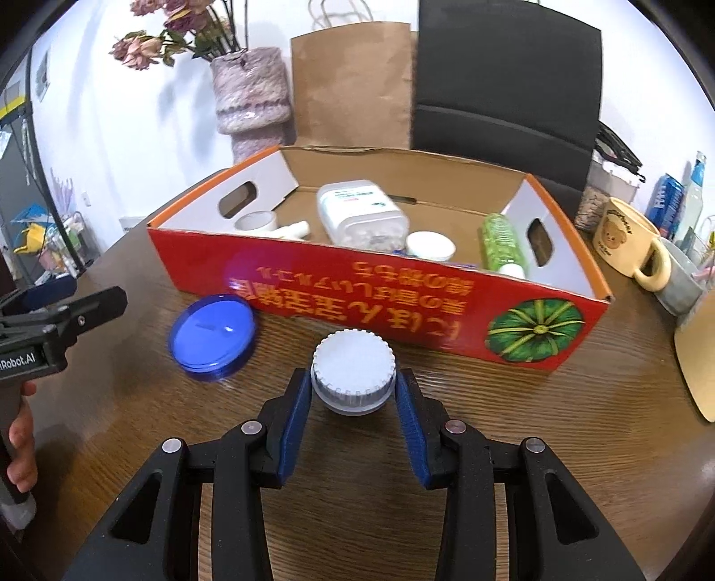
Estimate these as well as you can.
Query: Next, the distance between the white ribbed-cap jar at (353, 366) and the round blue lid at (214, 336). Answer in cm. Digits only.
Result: 10.3
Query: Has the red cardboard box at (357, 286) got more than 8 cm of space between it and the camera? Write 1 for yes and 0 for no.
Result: 1
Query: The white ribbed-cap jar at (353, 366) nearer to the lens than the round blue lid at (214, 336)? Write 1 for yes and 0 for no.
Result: 1
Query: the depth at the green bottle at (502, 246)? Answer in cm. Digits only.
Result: 20.2
